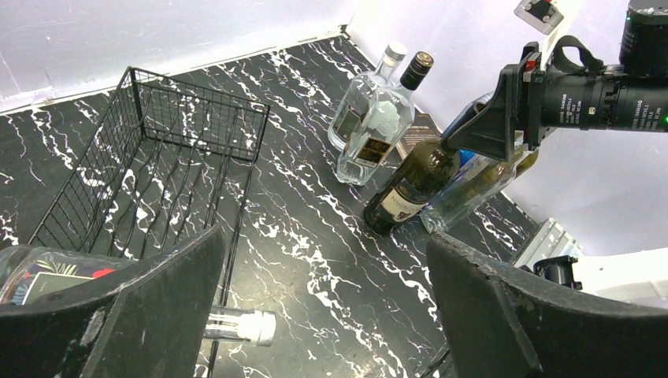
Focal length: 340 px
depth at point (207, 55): 71.8 centimetres
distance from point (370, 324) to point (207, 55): 62.0 centimetres
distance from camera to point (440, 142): 48.3 centimetres
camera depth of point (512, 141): 37.0 centimetres
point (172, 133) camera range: 60.2 centimetres
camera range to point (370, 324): 53.5 centimetres
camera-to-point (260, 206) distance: 58.3 centimetres
